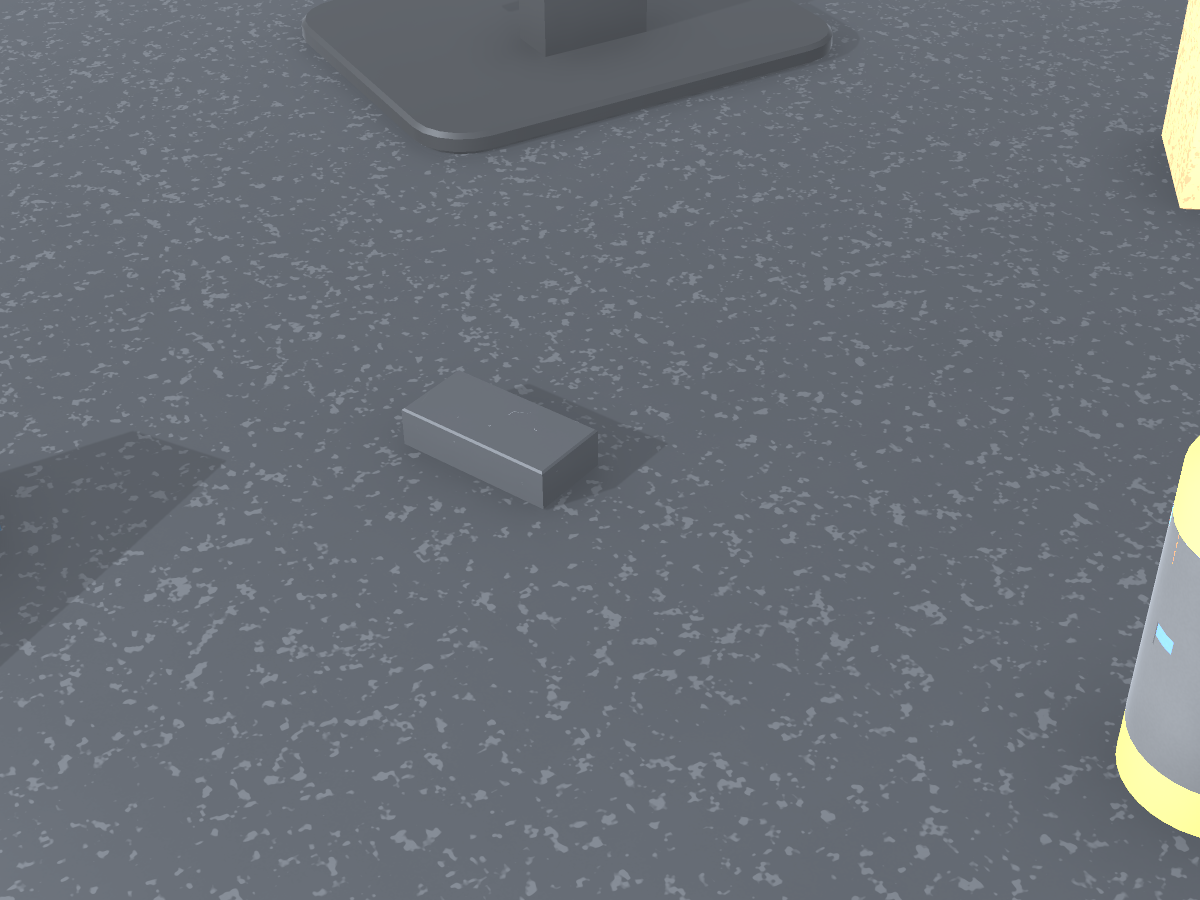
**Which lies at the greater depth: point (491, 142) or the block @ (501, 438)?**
point (491, 142)

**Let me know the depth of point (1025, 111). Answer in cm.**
79.9

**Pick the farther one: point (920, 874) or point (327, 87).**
point (327, 87)

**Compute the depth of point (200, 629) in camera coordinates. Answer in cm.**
52.7

